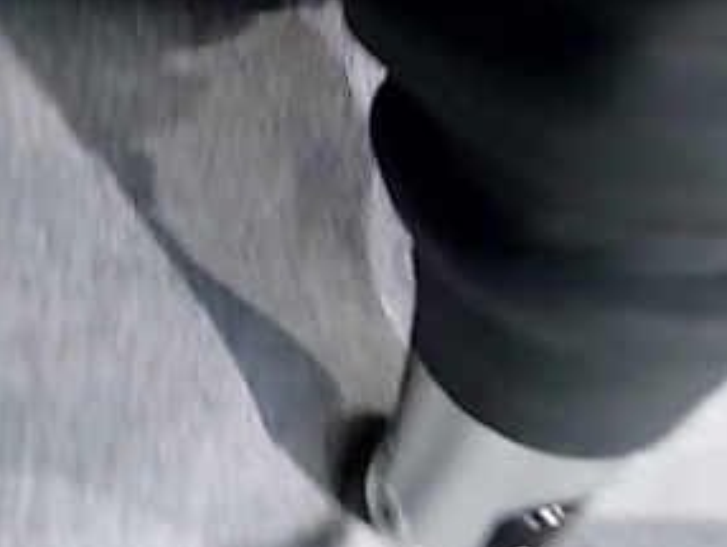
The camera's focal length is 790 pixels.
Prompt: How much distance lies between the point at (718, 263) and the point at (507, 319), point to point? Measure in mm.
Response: Around 19 mm.

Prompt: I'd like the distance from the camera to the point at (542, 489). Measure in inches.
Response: I'd say 3.6 in.

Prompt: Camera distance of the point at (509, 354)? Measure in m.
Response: The camera is 0.086 m from the point at (509, 354).

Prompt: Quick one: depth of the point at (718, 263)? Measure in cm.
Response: The depth is 7.7 cm.

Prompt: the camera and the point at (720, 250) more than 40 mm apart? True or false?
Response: True

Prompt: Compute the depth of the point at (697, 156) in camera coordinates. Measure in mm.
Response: It's about 67 mm away.

